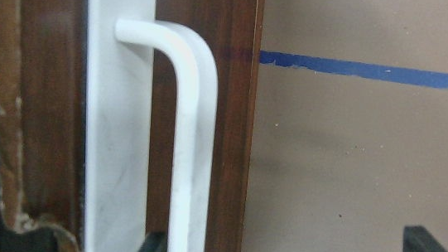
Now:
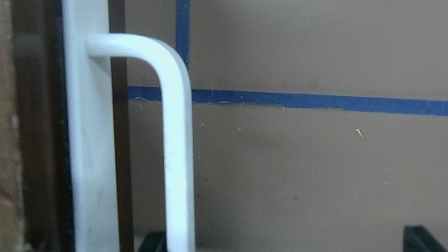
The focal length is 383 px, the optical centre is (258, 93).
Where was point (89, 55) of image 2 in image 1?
moved
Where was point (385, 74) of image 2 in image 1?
out of view
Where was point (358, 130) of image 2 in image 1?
out of view
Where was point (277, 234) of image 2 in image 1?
out of view
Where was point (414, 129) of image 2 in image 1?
out of view
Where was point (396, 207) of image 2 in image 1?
out of view
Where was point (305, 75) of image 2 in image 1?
out of view
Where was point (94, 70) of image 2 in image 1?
moved
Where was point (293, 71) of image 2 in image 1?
out of view
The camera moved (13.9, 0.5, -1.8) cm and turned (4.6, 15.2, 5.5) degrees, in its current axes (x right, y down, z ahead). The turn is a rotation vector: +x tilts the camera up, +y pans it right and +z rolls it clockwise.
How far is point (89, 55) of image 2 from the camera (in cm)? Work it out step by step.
Same point in image 1: it moved, so can't triangulate
Depth ≈ 12.9 cm
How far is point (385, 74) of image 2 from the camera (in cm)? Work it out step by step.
Same point in image 1: out of view, so can't triangulate
Depth ≈ 25.2 cm
